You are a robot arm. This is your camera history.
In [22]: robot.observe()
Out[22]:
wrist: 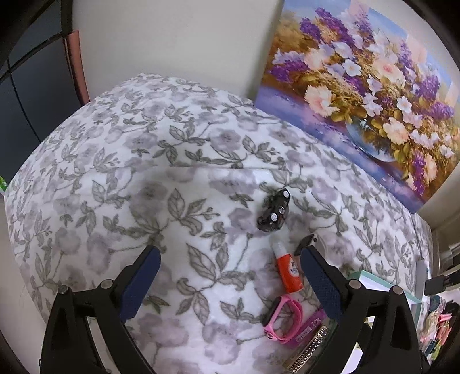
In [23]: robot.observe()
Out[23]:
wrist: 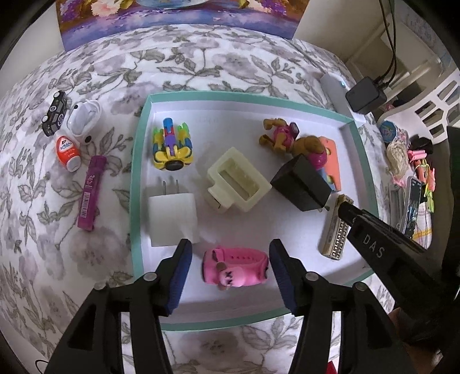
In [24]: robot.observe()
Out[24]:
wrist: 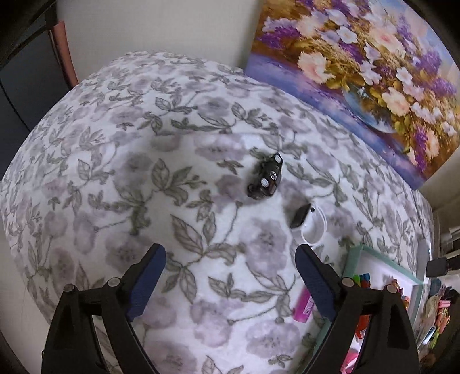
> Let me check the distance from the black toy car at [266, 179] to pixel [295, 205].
The black toy car at [266, 179] and pixel [295, 205] are 6.4 cm apart.
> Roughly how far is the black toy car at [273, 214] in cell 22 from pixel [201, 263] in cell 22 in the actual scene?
The 3D distance between the black toy car at [273, 214] in cell 22 and pixel [201, 263] in cell 22 comes to 11.5 cm.
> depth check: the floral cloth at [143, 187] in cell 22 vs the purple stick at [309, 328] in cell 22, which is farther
Depth comparison of the floral cloth at [143, 187] in cell 22 and the purple stick at [309, 328] in cell 22: the farther is the floral cloth.
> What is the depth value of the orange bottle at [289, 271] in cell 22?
The camera depth at the orange bottle at [289, 271] in cell 22 is 20.2 cm.
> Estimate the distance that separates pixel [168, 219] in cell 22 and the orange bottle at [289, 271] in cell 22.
The Euclidean distance from pixel [168, 219] in cell 22 to the orange bottle at [289, 271] in cell 22 measures 17.9 cm.
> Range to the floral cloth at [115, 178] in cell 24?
The range from the camera to the floral cloth at [115, 178] in cell 24 is 22.1 cm.
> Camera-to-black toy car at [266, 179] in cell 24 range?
As far as I can tell, the black toy car at [266, 179] in cell 24 is 21.1 cm from the camera.
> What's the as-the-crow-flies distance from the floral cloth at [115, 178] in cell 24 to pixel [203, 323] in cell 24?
The distance separating the floral cloth at [115, 178] in cell 24 and pixel [203, 323] in cell 24 is roughly 23.1 cm.
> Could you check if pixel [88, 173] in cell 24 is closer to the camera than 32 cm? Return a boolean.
true
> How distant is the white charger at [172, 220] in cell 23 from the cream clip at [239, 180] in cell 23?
The distance from the cream clip at [239, 180] in cell 23 to the white charger at [172, 220] in cell 23 is 6.6 cm.
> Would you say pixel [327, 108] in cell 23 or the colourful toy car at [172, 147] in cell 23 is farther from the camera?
Between pixel [327, 108] in cell 23 and the colourful toy car at [172, 147] in cell 23, the one lying at greater depth is pixel [327, 108] in cell 23.
